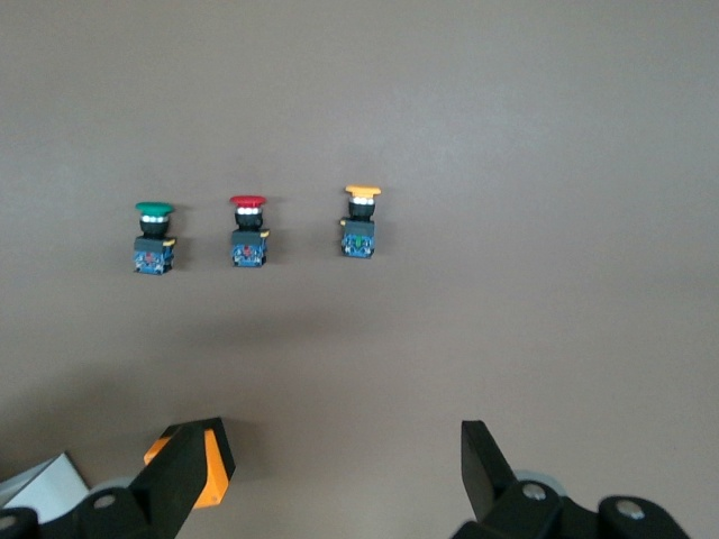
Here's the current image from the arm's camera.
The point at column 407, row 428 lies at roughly 55.2 centimeters from the camera.
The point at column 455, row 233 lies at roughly 50.4 centimeters from the camera.
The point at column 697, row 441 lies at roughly 55.4 centimeters from the camera.
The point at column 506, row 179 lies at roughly 49.2 centimeters from the camera.
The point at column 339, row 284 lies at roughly 51.7 centimeters from the camera.
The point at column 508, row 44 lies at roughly 46.4 centimeters from the camera.
